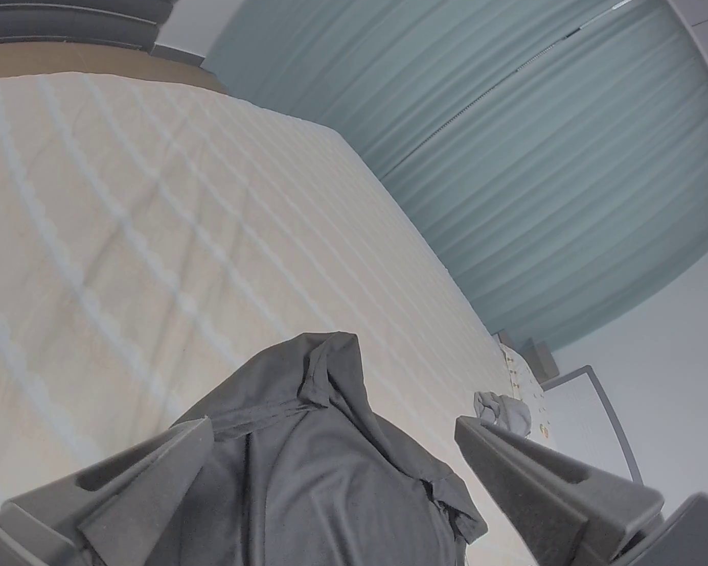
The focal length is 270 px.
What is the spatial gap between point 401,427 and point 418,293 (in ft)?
1.47

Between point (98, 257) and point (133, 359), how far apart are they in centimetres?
10.1

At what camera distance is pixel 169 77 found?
113.6 cm

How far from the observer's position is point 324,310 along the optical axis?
38.8 centimetres

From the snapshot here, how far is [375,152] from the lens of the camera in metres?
1.50

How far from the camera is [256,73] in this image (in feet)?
4.81

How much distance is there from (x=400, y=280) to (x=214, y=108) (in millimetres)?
607

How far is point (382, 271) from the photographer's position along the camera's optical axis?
0.64 m

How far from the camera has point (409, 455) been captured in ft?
1.12

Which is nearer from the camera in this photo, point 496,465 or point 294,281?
point 496,465

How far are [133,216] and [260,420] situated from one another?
0.24 metres

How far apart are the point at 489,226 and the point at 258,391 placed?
5.263 ft

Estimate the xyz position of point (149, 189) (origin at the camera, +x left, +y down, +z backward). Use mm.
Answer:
(238, -114, -251)

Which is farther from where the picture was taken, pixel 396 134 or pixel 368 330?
pixel 396 134

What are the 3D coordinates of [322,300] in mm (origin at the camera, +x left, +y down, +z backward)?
(47, 26, -398)

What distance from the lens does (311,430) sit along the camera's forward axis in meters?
0.26

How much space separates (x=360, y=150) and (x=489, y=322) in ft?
4.62

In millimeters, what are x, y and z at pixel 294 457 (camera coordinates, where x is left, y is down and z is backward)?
(56, 170, -223)

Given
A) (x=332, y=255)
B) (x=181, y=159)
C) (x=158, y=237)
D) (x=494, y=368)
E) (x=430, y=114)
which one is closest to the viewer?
(x=158, y=237)

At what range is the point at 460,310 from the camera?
1.09 m

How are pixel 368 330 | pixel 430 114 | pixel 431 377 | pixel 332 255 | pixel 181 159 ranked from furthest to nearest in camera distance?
pixel 430 114 → pixel 431 377 → pixel 332 255 → pixel 368 330 → pixel 181 159

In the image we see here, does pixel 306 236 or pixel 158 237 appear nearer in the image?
pixel 158 237

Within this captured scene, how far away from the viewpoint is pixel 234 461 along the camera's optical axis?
0.593ft
